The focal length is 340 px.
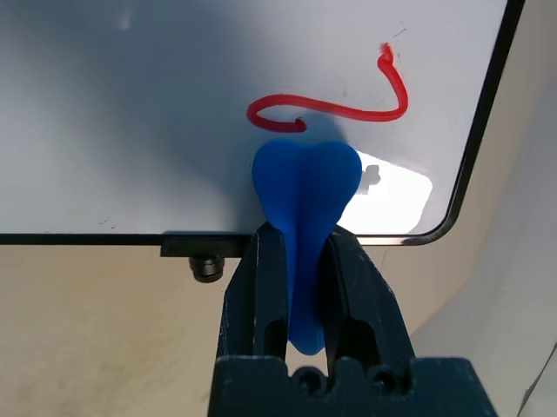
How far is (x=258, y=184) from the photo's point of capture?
0.11m

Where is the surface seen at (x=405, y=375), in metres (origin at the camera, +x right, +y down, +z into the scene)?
(0.025, 0.032, 0.065)

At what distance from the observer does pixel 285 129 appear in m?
0.13

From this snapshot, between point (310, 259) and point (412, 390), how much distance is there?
5.3 centimetres

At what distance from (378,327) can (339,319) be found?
1.1 cm

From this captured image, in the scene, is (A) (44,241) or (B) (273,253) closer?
(B) (273,253)

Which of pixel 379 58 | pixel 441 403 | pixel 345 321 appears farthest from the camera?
pixel 379 58

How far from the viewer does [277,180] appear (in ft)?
0.36

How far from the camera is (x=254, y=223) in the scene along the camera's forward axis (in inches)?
5.75

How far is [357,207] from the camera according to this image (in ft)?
0.48

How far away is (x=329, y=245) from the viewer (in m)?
0.11

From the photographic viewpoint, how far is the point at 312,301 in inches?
4.38

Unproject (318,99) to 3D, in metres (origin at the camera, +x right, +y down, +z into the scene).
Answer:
(0.017, -0.040, 0.125)

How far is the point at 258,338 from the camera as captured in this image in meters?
0.07

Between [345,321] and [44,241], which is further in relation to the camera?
[44,241]

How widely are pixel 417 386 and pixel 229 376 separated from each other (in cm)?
3.4
